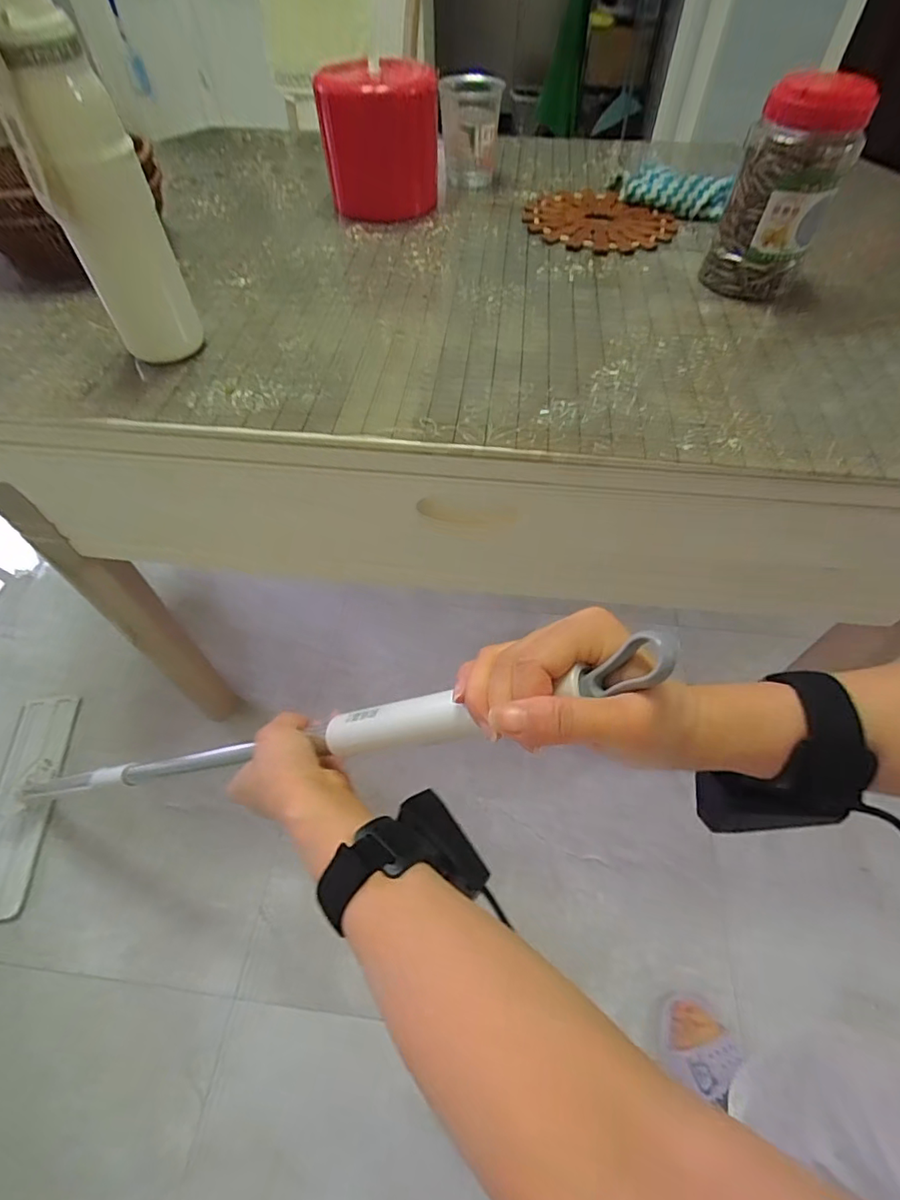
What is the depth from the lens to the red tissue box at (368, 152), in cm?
66.6
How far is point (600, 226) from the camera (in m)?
0.68
